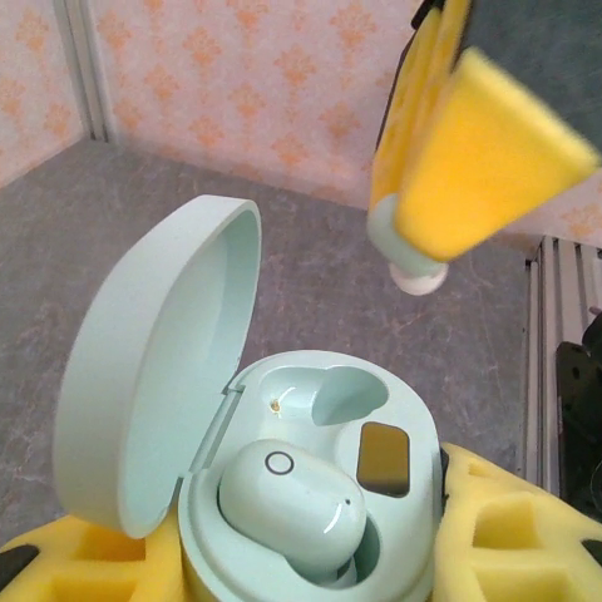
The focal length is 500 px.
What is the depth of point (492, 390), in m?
0.49
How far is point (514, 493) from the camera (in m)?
0.07
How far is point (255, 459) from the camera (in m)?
0.07
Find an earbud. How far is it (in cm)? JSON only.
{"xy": [286, 498], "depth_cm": 6.5}
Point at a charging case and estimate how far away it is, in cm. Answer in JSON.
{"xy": [154, 413], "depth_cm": 7.5}
